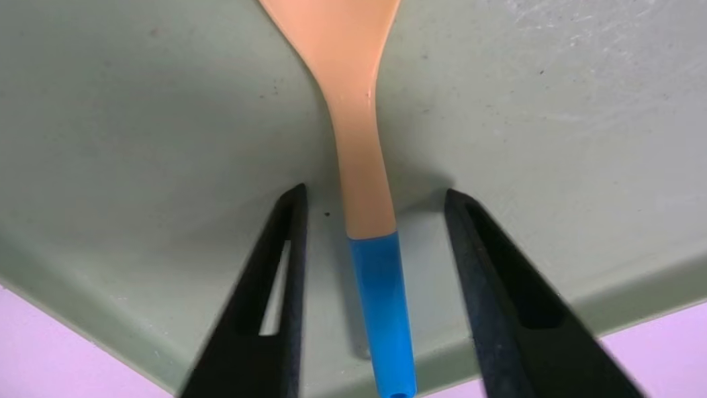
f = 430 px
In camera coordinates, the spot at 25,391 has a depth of 0.171 m.
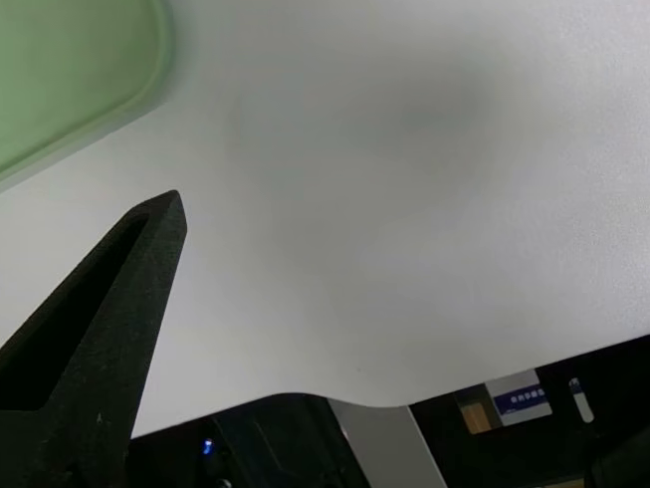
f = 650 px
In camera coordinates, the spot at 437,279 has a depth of 0.267 m.
